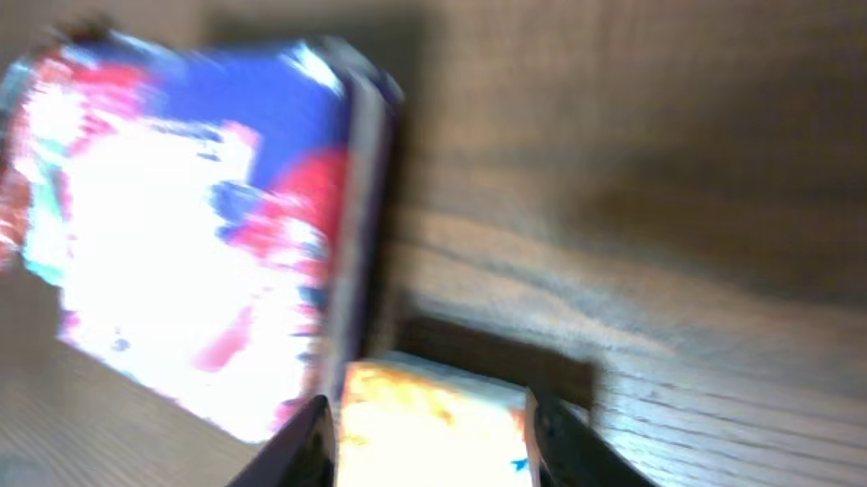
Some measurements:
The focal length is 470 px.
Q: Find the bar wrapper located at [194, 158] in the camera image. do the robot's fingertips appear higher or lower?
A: Lower.
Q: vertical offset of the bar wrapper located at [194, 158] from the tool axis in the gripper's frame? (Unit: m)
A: Up 0.040 m.
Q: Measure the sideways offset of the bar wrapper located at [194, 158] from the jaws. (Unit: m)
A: Left 0.067 m.
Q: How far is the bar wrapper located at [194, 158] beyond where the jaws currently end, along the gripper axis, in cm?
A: 6.7 cm.
